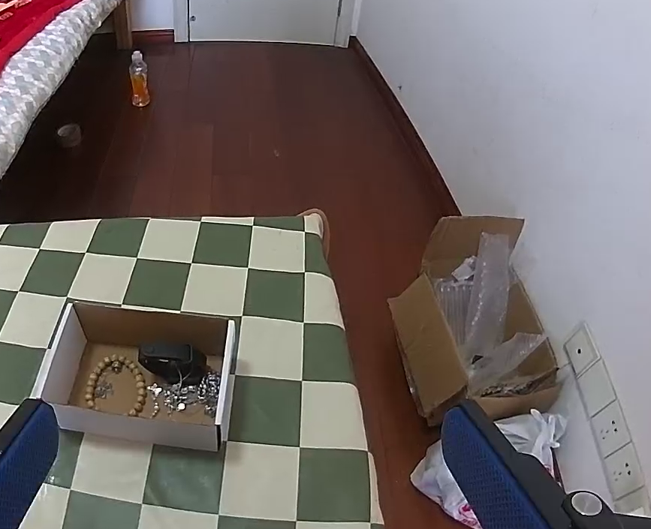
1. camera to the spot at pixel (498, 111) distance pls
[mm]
1115
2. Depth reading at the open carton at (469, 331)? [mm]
1005
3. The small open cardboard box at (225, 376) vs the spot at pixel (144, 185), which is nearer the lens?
small open cardboard box at (225, 376)
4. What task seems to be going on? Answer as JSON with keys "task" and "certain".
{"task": "possibly picking items from or placing items into an open box", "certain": false}
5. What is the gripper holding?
The gripper isn't holding anything; its jaws are open and empty.
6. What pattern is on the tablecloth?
It has a green and cream checkered pattern.
